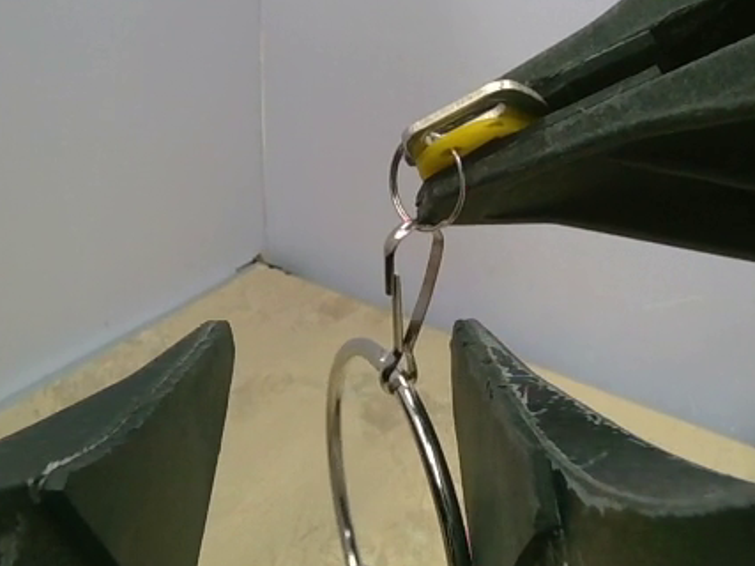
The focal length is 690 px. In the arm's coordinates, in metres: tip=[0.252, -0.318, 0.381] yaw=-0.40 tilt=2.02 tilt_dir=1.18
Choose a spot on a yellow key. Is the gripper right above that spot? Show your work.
Yellow key: pixel (449, 140)
Going straight down, the gripper lands: below the image
Gap right in the image ≈ 0.020 m
Gap up in the image ≈ -0.008 m (measured in the arm's xy plane; from this camera angle, the point appears above the landing spot)
Image right, in the arm's axes = (cos(yaw), sin(yaw)) = (cos(-0.40), sin(-0.40)) = (0.921, -0.389)
Image up, in the arm's axes = (-sin(yaw), cos(yaw)) = (0.389, 0.921)
Move = gap right * image right + gap up * image up = 0.020 * (0.921, -0.389) + (-0.008) * (0.389, 0.921) = (0.015, -0.015) m
Goal = tip + move = (0.252, -0.318) + (0.015, -0.015) = (0.267, -0.333) m
Length of the move = sqrt(0.015^2 + (-0.015)^2) = 0.021 m
Lined up (within 0.02 m)? 0.021 >= 0.02, so no
